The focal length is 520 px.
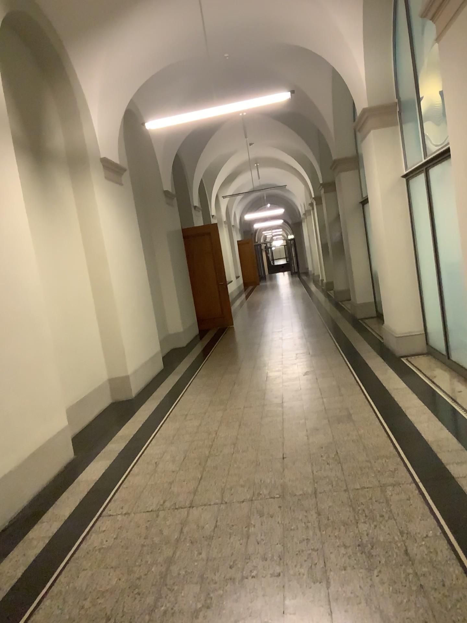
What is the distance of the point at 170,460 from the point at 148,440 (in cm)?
57

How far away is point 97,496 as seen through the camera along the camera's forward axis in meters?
3.68

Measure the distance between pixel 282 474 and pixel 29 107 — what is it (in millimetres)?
3864

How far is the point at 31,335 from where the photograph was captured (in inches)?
165

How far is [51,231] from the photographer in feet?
16.0

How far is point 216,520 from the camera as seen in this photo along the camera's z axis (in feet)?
10.0

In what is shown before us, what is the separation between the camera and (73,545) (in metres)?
3.06

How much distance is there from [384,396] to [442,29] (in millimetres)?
3028

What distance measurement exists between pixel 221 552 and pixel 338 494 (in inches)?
33.3

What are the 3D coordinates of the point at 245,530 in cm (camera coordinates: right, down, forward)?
(6, 124, 291)

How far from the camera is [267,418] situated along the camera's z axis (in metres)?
4.74

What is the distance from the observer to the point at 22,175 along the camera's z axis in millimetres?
4340

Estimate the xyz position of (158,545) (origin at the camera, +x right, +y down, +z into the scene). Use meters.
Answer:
(-0.43, 1.32, 2.90)

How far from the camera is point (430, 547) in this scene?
2.51 meters

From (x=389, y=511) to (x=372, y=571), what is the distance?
558 mm

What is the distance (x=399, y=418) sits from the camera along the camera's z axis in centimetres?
427

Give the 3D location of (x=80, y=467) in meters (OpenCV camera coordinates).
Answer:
(-1.27, 1.29, 4.25)
